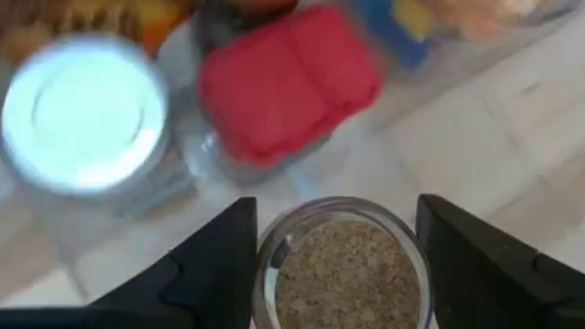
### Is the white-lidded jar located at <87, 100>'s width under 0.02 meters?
No.

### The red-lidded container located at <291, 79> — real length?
6.8 centimeters or so.

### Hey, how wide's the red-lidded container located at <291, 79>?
Best guess: 4.8 centimeters.

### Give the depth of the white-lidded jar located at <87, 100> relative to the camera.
It's roughly 13.0 centimeters from the lens.

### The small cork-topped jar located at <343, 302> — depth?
About 8.9 centimeters from the camera.

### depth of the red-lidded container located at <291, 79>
Close to 17.1 centimeters.

